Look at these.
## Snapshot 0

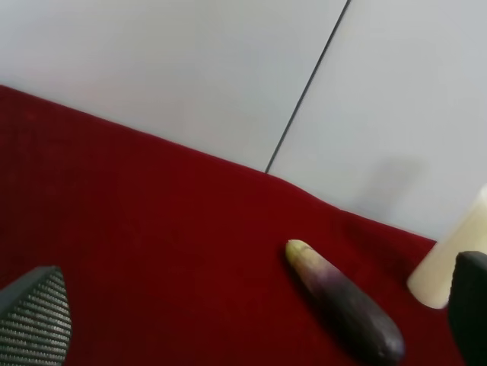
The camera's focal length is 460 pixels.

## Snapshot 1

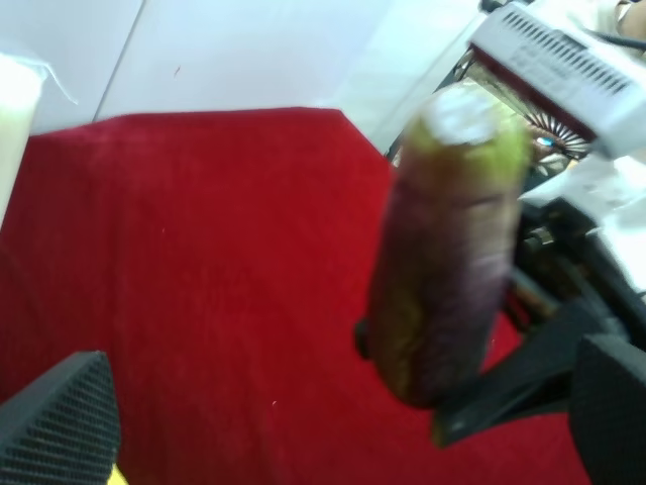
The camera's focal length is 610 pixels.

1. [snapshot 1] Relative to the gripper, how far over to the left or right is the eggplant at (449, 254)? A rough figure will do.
Just about 3 centimeters to the right.
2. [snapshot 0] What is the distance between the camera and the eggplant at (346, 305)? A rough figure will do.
Looks like 44 centimeters.
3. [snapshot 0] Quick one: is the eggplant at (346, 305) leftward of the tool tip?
No
